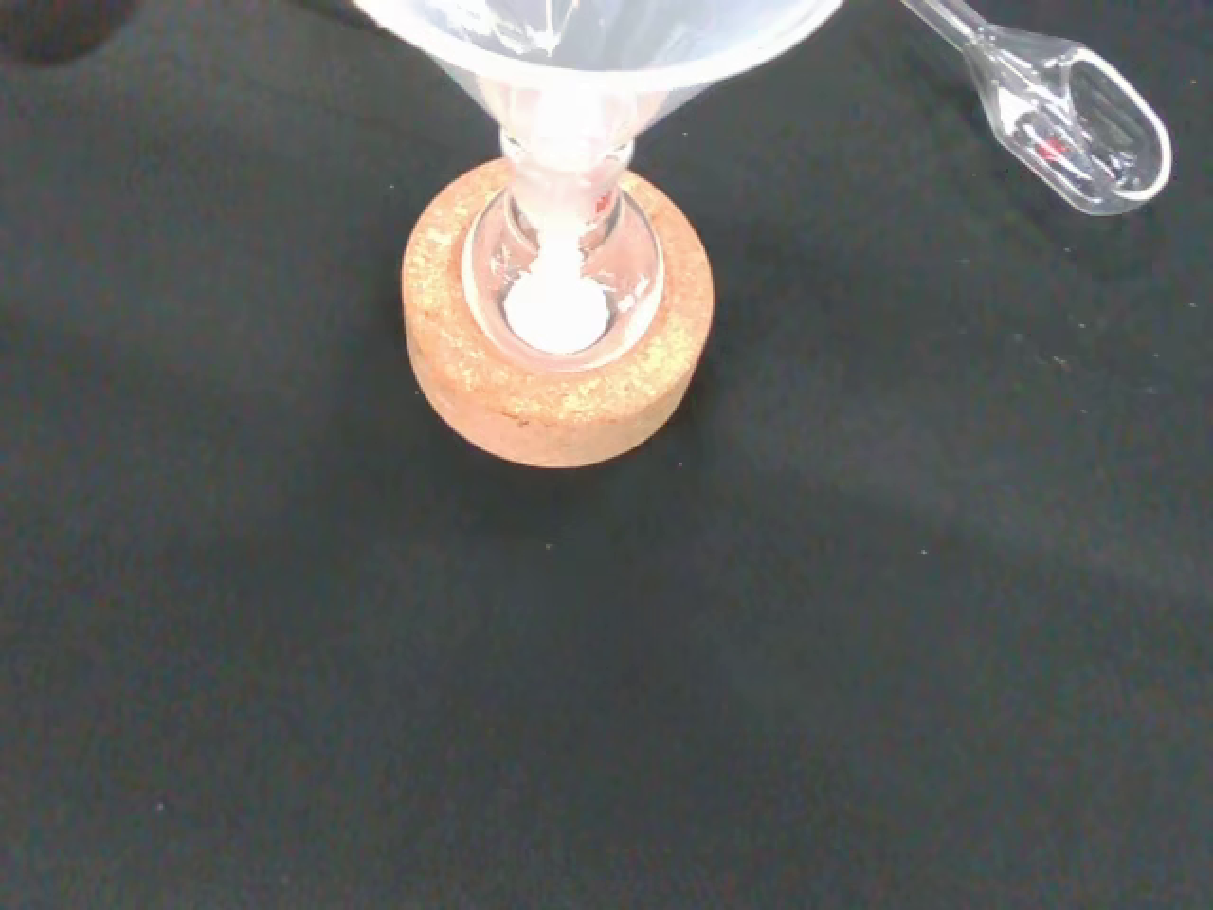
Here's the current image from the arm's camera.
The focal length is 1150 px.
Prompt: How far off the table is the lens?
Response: Around 282 millimeters.

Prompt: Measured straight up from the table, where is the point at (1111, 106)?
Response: Around 19 millimeters.

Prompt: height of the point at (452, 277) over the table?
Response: Around 31 millimeters.

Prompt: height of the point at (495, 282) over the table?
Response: Around 36 millimeters.

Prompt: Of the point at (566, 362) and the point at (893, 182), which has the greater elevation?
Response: The point at (566, 362).

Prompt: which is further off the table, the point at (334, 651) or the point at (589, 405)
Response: The point at (589, 405).

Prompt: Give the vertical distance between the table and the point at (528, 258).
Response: Around 47 millimeters.

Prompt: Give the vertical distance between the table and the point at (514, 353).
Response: Around 31 millimeters.

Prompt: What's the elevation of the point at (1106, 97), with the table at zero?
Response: Around 20 millimeters.

